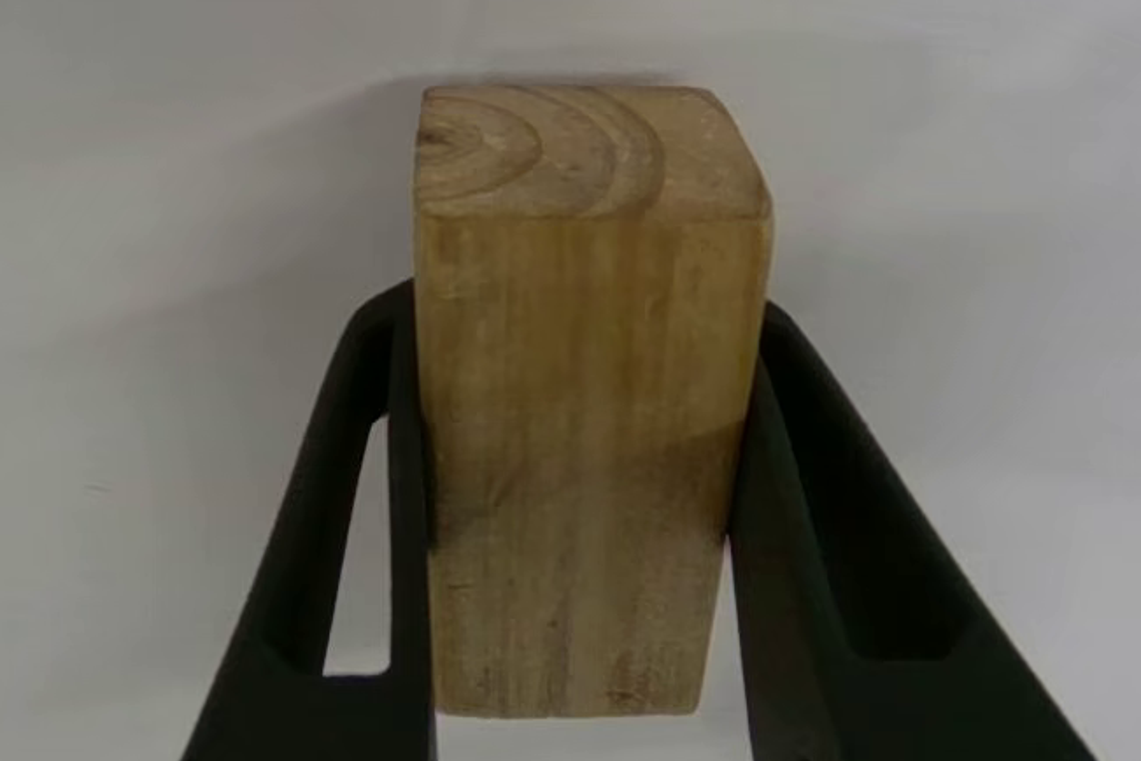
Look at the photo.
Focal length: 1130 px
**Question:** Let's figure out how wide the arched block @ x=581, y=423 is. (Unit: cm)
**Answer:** 3.0 cm.

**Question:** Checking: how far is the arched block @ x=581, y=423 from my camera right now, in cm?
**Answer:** 10.6 cm.

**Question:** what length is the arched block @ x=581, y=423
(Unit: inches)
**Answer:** 2.8 in.

